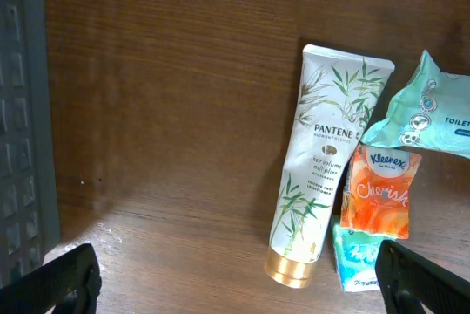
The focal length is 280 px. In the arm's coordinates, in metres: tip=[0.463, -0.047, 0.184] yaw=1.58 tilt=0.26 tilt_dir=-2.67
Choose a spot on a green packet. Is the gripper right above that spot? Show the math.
Green packet: pixel (452, 112)
Spot straight below the gripper: (261, 149)
Gap right in the image ≈ 0.143 m
Gap up in the image ≈ 0.043 m
Image right, in the arm's axes = (cos(yaw), sin(yaw)) = (cos(1.58), sin(1.58)) = (-0.009, 1.000)
Image up, in the arm's axes = (-sin(yaw), cos(yaw)) = (-1.000, -0.009)
Move = gap right × image right + gap up × image up = 0.143 × (-0.009, 1.000) + 0.043 × (-1.000, -0.009) = (-0.044, 0.143) m
Goal = tip + move = (0.463, -0.047) + (-0.044, 0.143) = (0.419, 0.096) m
Length of the move = √((-0.044)² + 0.143²) = 0.150 m
Lined up (within 0.02 m)? 0.150 ≥ 0.02, so no
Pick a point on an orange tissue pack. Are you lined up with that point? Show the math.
Orange tissue pack: pixel (382, 167)
Spot straight below the gripper: (261, 149)
Gap right in the image ≈ 0.104 m
Gap up in the image ≈ -0.005 m
Image right, in the arm's axes = (cos(yaw), sin(yaw)) = (cos(1.58), sin(1.58)) = (-0.009, 1.000)
Image up, in the arm's axes = (-sin(yaw), cos(yaw)) = (-1.000, -0.009)
Move = gap right × image right + gap up × image up = 0.104 × (-0.009, 1.000) + (-0.005) × (-1.000, -0.009) = (0.004, 0.104) m
Goal = tip + move = (0.463, -0.047) + (0.004, 0.104) = (0.467, 0.057) m
Length of the move = √(0.004² + 0.104²) = 0.104 m
Lined up (within 0.02 m)? 0.104 ≥ 0.02, so no
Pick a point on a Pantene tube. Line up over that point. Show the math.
Pantene tube: pixel (344, 78)
Spot straight below the gripper: (261, 149)
Gap right in the image ≈ 0.068 m
Gap up in the image ≈ 0.067 m
Image right, in the arm's axes = (cos(yaw), sin(yaw)) = (cos(1.58), sin(1.58)) = (-0.009, 1.000)
Image up, in the arm's axes = (-sin(yaw), cos(yaw)) = (-1.000, -0.009)
Move = gap right × image right + gap up × image up = 0.068 × (-0.009, 1.000) + 0.067 × (-1.000, -0.009) = (-0.068, 0.067) m
Goal = tip + move = (0.463, -0.047) + (-0.068, 0.067) = (0.395, 0.020) m
Length of the move = √((-0.068)² + 0.067²) = 0.095 m
Lined up before the move (within 0.02 m)? 0.095 ≥ 0.02, so no
